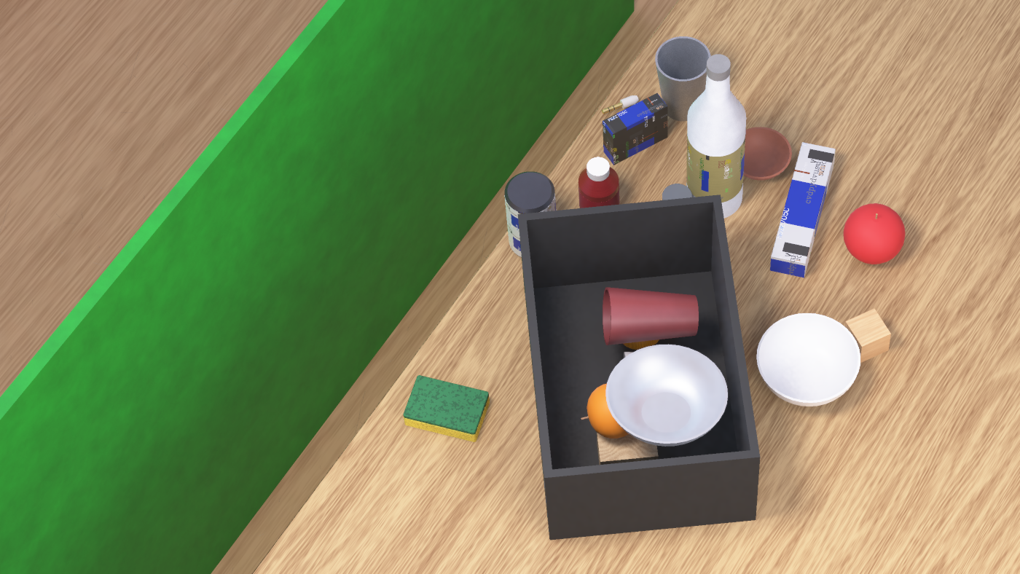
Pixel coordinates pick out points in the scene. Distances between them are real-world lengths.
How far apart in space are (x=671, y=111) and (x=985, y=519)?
72.6cm

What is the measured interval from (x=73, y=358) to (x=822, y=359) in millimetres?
959

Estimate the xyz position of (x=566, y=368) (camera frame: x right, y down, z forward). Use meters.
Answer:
(0.074, 0.107, 3.347)

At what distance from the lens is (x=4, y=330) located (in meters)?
4.17

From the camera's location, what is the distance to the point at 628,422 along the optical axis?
3.16 meters

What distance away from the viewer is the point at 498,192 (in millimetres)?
4266

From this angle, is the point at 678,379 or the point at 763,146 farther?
the point at 763,146

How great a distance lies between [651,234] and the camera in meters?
3.32

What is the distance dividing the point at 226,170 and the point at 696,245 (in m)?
0.62

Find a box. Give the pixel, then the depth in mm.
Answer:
(634, 129), 3471 mm

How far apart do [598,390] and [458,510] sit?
239 millimetres

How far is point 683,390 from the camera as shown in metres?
3.20

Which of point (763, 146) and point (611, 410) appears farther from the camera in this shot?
point (763, 146)

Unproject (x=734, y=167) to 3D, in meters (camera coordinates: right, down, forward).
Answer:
(0.294, -0.156, 3.367)

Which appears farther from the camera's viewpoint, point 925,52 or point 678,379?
point 925,52

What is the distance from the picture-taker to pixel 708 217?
3301 millimetres

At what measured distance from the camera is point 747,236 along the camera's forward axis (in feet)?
11.30

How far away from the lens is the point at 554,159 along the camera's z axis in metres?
4.30
